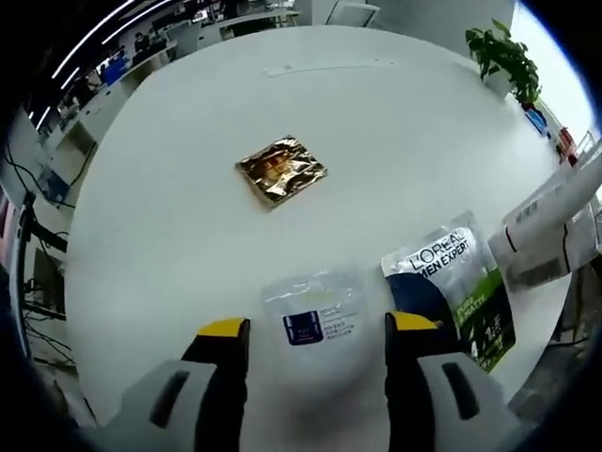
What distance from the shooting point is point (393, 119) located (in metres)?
0.200

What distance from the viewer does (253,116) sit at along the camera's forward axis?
0.682 feet

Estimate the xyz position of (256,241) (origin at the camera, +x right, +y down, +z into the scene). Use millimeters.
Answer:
(-36, 12, 144)

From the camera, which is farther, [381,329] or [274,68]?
[274,68]

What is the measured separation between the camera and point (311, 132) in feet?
0.621

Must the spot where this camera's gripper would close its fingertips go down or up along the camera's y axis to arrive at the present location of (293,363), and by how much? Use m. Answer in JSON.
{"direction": "down", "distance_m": 0.041}

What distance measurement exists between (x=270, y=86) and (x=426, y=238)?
285 mm

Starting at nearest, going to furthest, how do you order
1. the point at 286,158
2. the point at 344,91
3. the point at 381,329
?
the point at 381,329
the point at 286,158
the point at 344,91

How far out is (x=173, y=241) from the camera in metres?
0.147

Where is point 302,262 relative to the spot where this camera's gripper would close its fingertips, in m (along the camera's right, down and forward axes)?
(0.001, -0.025, 0.013)

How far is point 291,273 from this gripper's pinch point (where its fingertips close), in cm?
2.1

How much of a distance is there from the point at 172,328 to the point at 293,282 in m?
0.108

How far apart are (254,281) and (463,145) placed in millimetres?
292

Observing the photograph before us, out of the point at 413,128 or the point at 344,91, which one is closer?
the point at 413,128

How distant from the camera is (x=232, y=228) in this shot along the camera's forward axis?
149 mm

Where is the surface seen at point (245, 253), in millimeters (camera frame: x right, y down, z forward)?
(-43, 21, 141)

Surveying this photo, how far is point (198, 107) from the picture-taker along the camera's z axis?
0.770 feet

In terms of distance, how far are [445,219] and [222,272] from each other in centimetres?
19.0

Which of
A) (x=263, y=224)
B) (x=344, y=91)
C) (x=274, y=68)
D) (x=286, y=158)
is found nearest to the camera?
(x=263, y=224)

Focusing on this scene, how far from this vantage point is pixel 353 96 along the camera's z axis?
0.725ft

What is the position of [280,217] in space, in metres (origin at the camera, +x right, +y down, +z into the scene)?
(-0.018, -0.007, 0.152)

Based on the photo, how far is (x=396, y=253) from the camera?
13.3cm

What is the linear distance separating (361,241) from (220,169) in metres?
0.144

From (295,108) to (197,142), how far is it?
126mm

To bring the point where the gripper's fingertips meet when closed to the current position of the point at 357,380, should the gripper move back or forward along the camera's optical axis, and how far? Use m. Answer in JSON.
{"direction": "back", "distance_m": 0.024}

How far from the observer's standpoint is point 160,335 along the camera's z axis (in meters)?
0.113

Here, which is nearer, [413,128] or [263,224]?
[263,224]
